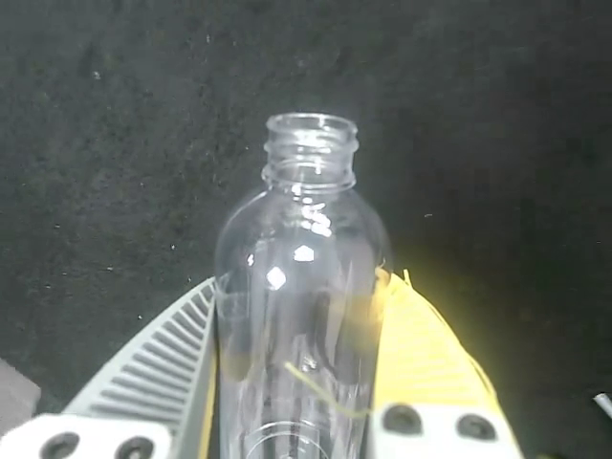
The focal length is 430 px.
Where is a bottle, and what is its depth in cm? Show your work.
Pixel: (323, 305)
Edge pixels: (216, 285), (385, 285)
Size in the image = 385 - 216 = 169 px
Actual size ~ 4.5 cm
Depth = focal length * actual size / size in the image = 430 * 4.5 / 169 = 11.4 cm
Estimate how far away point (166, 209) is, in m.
0.186
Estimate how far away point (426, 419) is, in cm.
7.5
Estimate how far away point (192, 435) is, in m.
0.082
